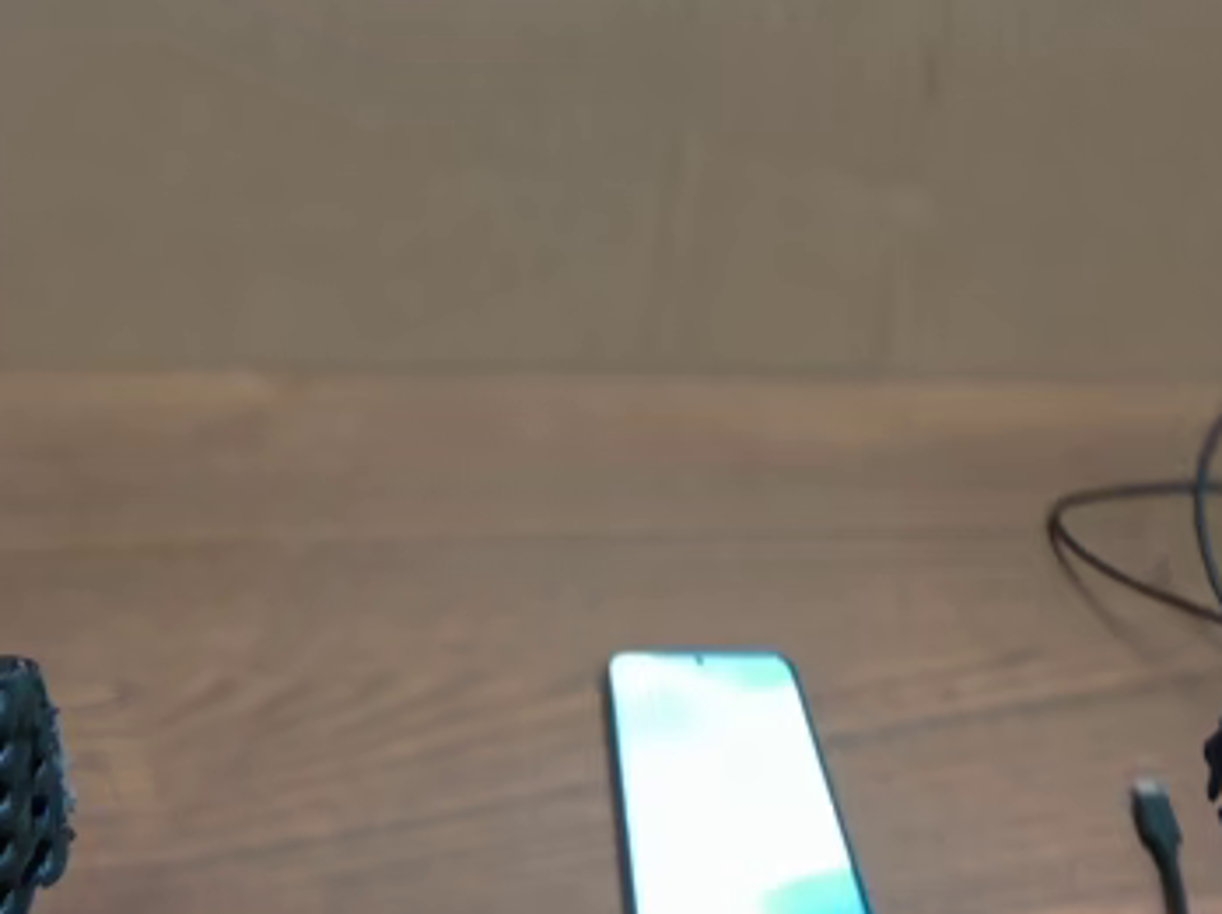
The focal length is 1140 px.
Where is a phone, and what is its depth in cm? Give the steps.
Position in the image: (737, 845)
Edges: (622, 810), (831, 790)
Apparent size = sqrt((831 - 622)**2 + (810 - 790)**2) = 210 px
Actual size ~ 7.4 cm
Distance = focal length * actual size / apparent size = 1140 * 7.4 / 210 = 40.2 cm
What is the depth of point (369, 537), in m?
0.515
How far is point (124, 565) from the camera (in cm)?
47.9
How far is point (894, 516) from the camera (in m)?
0.567
